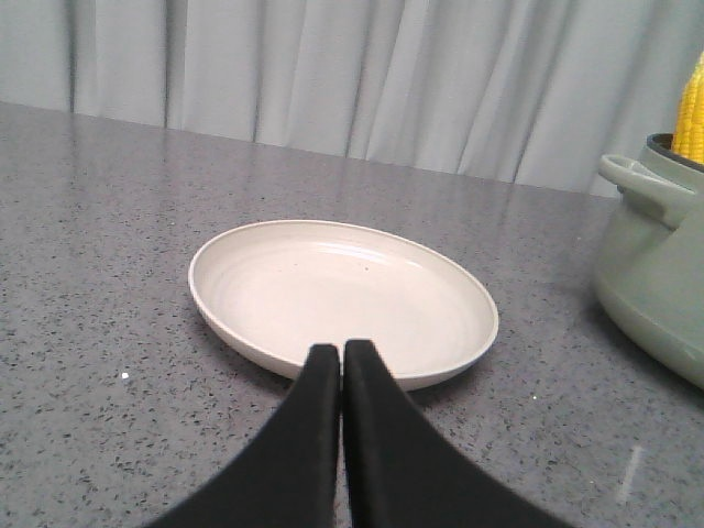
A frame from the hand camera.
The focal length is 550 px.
The approach depth from the fingertips to the pot is about 211 mm.
With the gripper as reference, the pot sits to the right.
